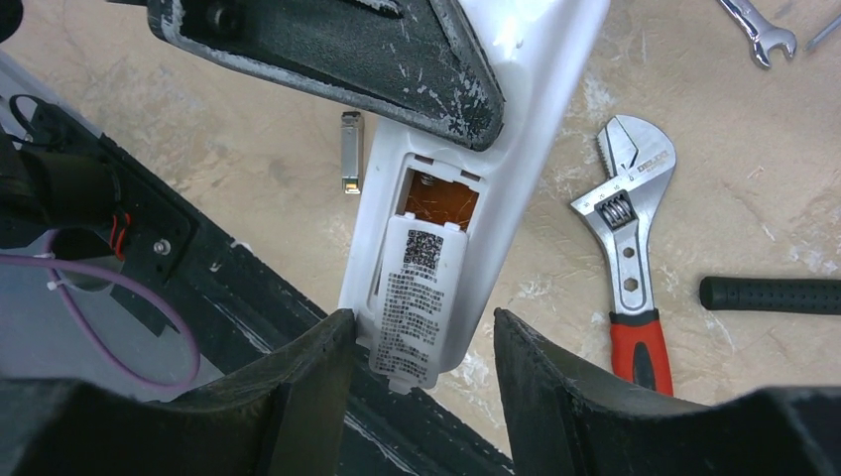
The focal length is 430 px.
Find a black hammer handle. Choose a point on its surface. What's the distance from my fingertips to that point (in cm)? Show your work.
Where the fingertips would meet: pixel (422, 320), depth ≈ 14.8 cm
Black hammer handle: pixel (769, 295), depth ≈ 24.8 cm
Forward = object depth − fingertip depth = 24.8 − 14.8 = 10.0 cm
Right of the fingertips ≈ 20.0 cm
Down from the fingertips ≈ 0.4 cm
Distance = √(forward² + right² + down²) = √(10.0² + 20.0² + 0.4²) = 22.4 cm
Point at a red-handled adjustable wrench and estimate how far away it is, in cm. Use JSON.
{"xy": [635, 268], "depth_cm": 27.1}
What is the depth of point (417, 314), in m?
0.132
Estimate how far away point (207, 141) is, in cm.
35.4
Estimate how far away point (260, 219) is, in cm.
34.9
